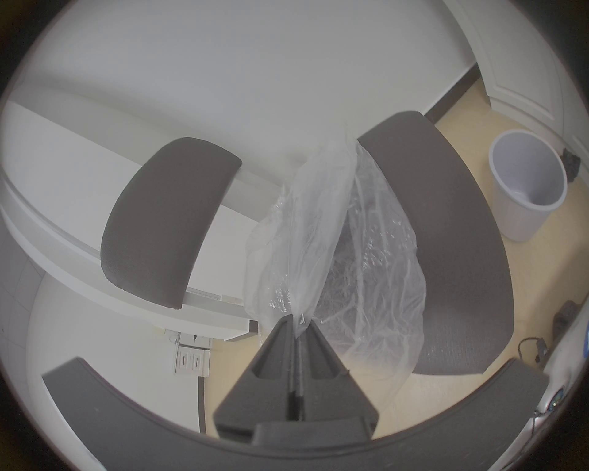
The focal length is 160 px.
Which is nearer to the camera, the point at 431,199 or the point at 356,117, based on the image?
the point at 431,199

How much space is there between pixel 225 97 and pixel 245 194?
382mm

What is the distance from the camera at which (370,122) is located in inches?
21.04

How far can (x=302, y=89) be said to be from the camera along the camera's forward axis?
1.437 ft

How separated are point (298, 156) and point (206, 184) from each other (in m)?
0.43

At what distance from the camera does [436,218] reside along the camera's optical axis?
0.13 meters

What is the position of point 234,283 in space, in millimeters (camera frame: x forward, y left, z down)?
(731, 296, 234)

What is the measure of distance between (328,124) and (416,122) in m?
0.44

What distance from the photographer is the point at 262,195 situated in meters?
0.45

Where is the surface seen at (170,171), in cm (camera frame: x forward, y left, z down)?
(27.3, 26.8, -13.9)

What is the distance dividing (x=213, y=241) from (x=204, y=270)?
0.21 m

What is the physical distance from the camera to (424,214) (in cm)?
14.0

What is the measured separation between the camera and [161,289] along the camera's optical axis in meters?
0.21

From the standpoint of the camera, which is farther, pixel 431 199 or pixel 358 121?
pixel 358 121

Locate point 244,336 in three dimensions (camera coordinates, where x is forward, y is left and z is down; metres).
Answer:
(1.124, 0.411, 0.822)

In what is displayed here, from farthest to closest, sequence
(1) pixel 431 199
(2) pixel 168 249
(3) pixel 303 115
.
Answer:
(3) pixel 303 115, (2) pixel 168 249, (1) pixel 431 199

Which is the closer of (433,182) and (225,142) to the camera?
(433,182)

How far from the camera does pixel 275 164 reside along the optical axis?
24.99 inches

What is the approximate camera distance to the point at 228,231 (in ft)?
1.60

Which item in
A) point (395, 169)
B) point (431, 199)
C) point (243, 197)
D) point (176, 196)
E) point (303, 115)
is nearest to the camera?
point (431, 199)

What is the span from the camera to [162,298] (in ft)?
0.68

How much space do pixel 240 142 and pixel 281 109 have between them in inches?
7.95

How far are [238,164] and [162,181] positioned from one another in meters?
0.20
